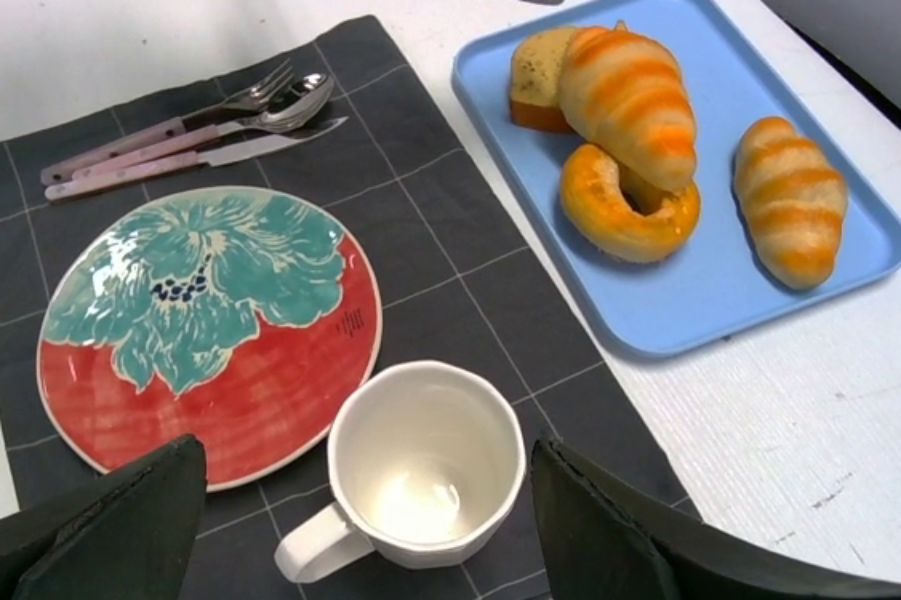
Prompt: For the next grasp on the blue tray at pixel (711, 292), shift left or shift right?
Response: right

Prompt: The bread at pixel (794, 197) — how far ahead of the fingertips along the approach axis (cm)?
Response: 26.3 cm

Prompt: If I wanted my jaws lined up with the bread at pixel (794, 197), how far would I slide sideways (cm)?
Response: right: 26.1 cm

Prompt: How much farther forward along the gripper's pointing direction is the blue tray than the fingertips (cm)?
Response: 22.3 cm

